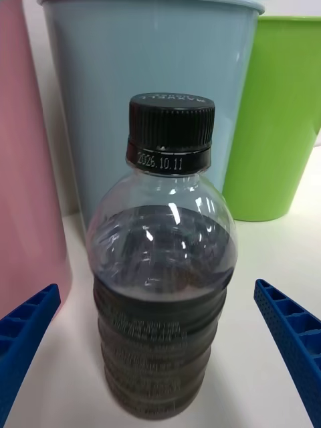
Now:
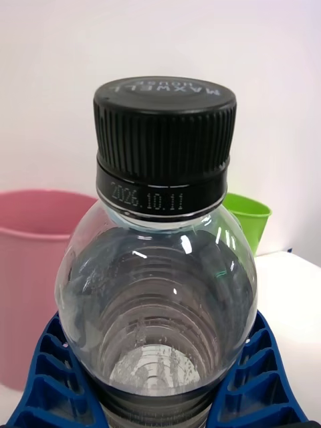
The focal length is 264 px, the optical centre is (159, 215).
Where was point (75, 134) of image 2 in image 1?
out of view
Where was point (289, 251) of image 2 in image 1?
out of view
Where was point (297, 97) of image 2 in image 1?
out of view
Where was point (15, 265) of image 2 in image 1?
out of view
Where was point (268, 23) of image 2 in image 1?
out of view
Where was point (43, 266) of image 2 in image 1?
out of view
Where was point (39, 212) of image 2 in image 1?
out of view
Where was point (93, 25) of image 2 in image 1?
out of view
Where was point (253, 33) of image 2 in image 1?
out of view
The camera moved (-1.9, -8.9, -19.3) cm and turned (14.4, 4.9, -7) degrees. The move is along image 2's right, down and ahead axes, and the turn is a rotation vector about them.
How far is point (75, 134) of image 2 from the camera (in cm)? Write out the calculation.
Match in image 1: out of view, so can't triangulate
Depth ≈ 40.4 cm
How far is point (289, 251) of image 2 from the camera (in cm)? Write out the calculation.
Match in image 1: out of view, so can't triangulate
Depth ≈ 96.2 cm
